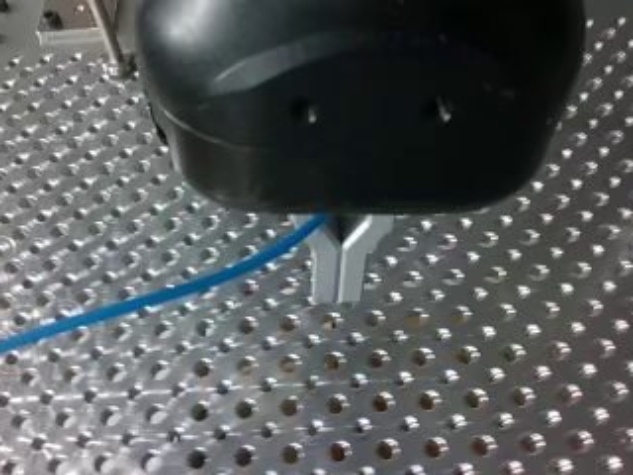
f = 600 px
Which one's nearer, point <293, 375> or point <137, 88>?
point <293, 375>
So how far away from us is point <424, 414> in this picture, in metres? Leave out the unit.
0.263
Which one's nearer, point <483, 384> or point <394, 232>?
point <483, 384>
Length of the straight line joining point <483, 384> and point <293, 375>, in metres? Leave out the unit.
0.085
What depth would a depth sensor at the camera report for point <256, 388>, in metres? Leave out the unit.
0.270
